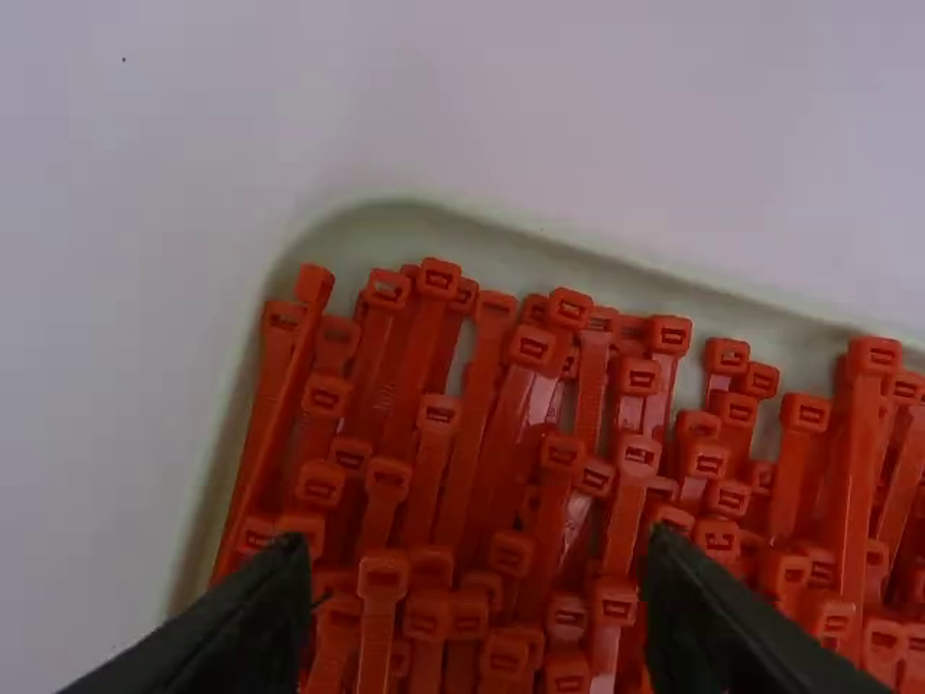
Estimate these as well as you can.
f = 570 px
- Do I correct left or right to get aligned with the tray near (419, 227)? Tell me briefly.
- The tray near (419, 227)? left.
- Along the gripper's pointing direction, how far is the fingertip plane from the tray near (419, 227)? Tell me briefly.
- 5.8 cm ahead.
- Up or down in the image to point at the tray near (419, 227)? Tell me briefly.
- Up, as the camera sees it.
